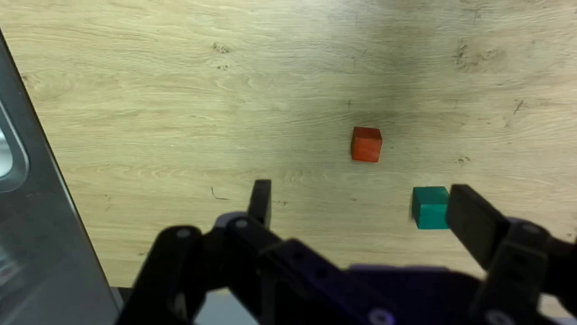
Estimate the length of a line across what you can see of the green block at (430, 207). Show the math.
True size ≈ 6.8 cm
Opposite edges: (430, 187), (430, 229)
Apparent size = 229 - 187 = 42 px
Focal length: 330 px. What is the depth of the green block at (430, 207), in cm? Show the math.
Distance from the camera = focal length × true size / apparent size = 330 × 6.8 / 42 = 53.4 cm
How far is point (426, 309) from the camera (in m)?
0.082
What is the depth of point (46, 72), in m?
0.516
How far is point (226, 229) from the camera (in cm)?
11.3
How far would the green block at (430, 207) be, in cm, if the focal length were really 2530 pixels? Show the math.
Distance from the camera = focal length × true size / apparent size = 2530 × 6.8 / 42 = 409.6 cm
